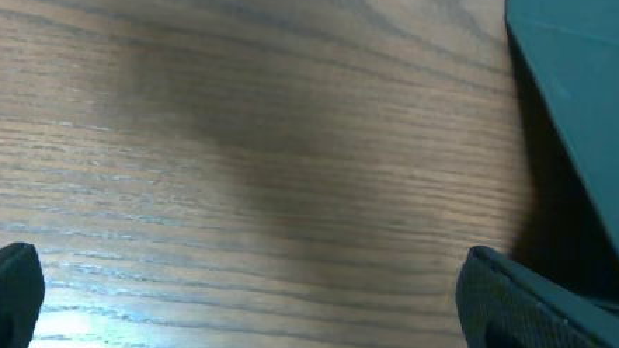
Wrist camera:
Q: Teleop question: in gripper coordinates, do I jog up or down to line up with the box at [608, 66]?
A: down
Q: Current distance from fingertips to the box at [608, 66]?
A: 32.8 centimetres
